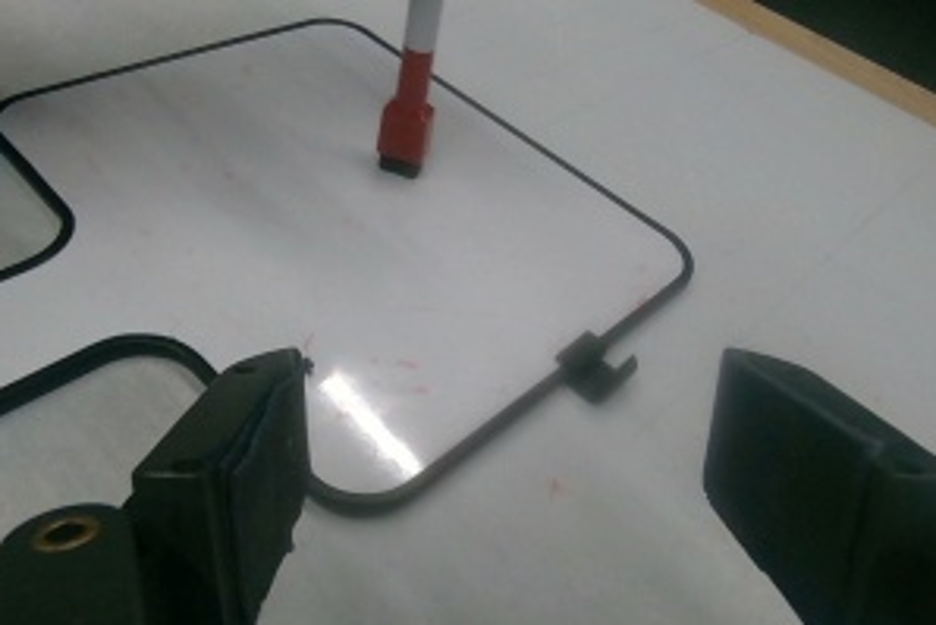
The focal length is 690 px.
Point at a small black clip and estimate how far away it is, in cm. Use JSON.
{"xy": [595, 378], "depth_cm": 19.8}
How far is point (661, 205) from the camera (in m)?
0.262
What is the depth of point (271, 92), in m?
0.262
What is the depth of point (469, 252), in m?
0.221
